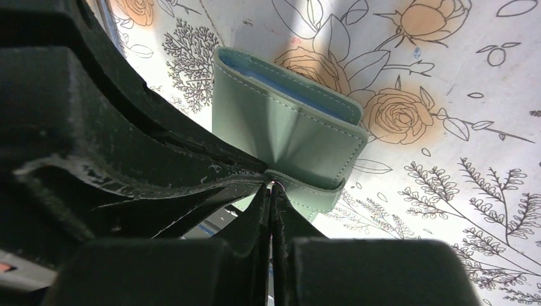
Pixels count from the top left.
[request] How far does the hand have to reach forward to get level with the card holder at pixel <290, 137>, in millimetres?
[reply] 7 mm
